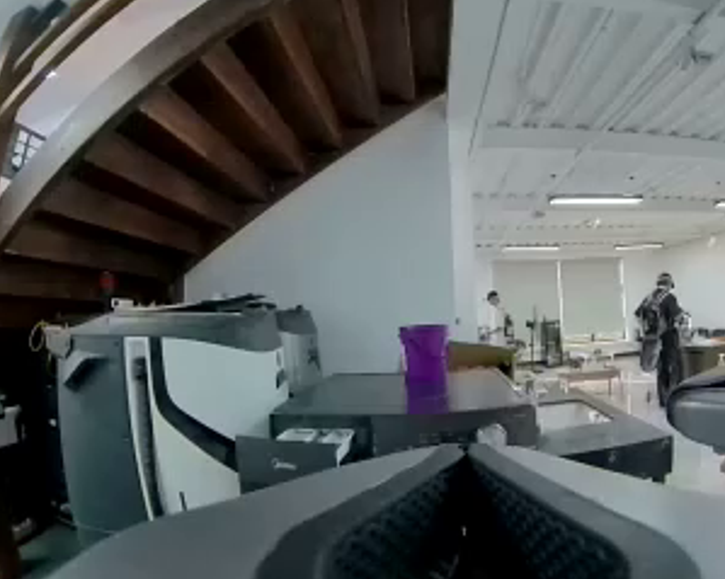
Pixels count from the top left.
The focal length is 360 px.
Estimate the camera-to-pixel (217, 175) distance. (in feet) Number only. 6
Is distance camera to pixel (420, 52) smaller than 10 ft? yep
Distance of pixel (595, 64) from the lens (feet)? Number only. 6
